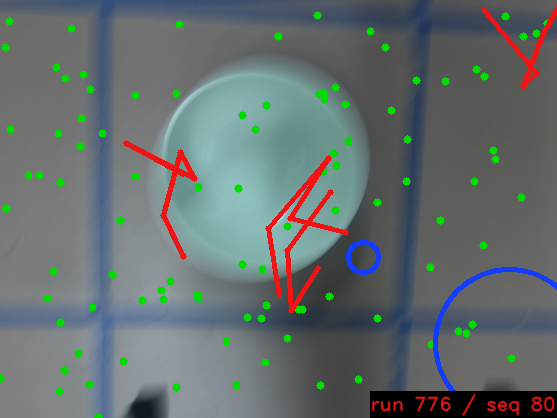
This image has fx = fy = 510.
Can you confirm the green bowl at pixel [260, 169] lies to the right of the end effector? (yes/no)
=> no
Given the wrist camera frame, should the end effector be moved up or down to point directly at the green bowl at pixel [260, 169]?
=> up
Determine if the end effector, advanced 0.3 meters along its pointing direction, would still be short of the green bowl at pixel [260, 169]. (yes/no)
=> no
